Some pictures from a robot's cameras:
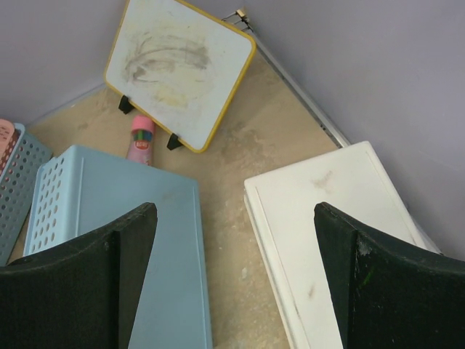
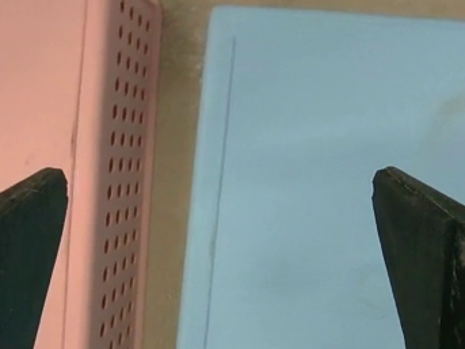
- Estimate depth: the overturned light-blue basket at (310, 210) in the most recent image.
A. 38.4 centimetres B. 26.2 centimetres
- B
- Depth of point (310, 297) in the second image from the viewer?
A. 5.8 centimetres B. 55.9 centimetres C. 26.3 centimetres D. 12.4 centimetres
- C
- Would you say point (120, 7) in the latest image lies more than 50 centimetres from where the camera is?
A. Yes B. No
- B
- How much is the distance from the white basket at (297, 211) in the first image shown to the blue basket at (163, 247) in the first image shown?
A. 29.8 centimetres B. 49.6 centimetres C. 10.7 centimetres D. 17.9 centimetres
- D
